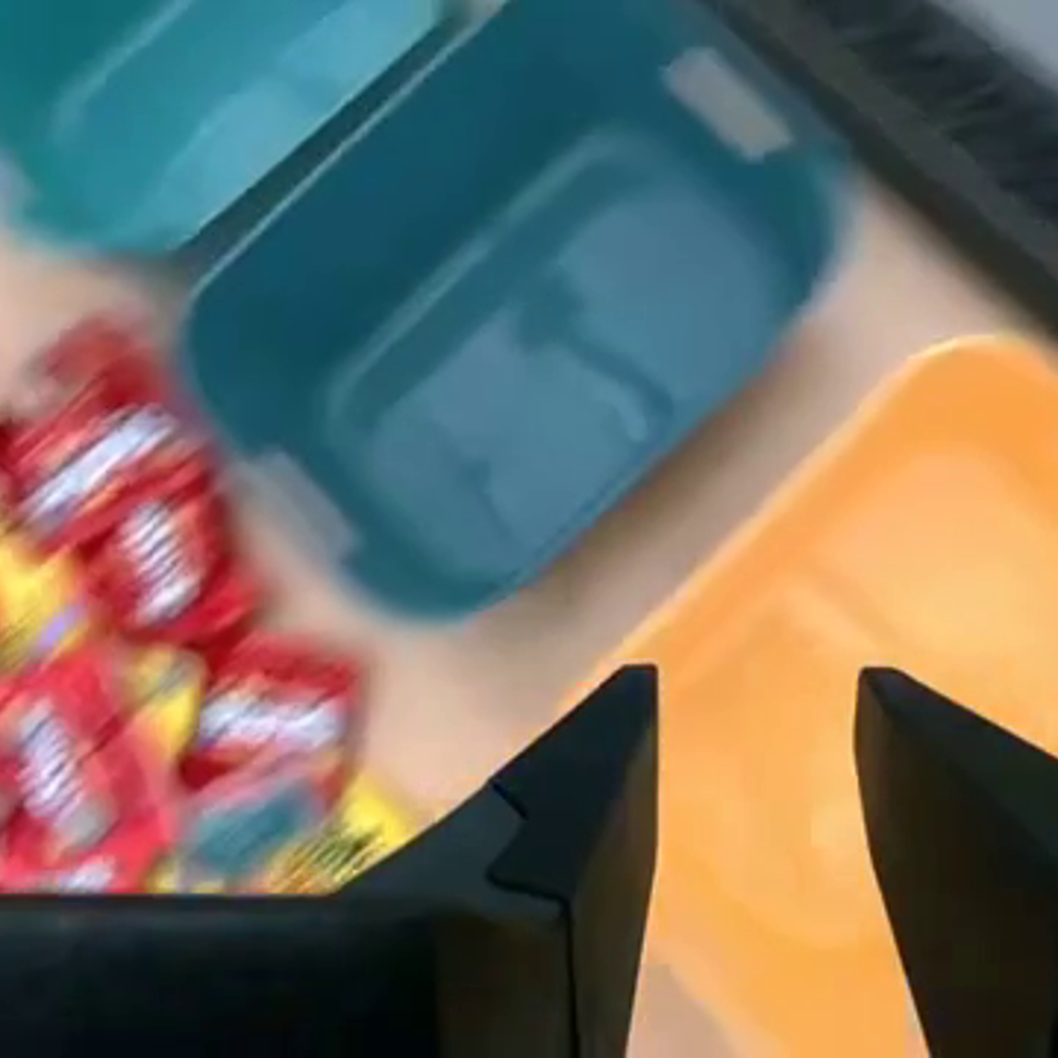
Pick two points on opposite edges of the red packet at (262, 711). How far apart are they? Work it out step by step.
Actual size ≈ 5.9 cm
Edges: (202, 710), (358, 713)
Size in pixels = sqrt((358 - 202)^2 + (713 - 710)^2) = 156 px
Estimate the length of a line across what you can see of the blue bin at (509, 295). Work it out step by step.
Actual size ≈ 15.1 cm
Edges: (371, 123), (672, 445)
Size in pixels = sqrt((672 - 371)^2 + (445 - 123)^2) = 441 px
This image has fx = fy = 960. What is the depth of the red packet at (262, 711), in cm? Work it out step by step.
Distance from the camera = focal length * actual size / size in pixels = 960 * 5.9 / 156 = 36.3 cm
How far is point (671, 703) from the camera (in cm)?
35.5
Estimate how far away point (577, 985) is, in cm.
5.9
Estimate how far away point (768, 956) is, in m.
0.315
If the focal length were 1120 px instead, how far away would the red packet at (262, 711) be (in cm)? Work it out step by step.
Distance from the camera = focal length * actual size / size in pixels = 1120 * 5.9 / 156 = 42.4 cm
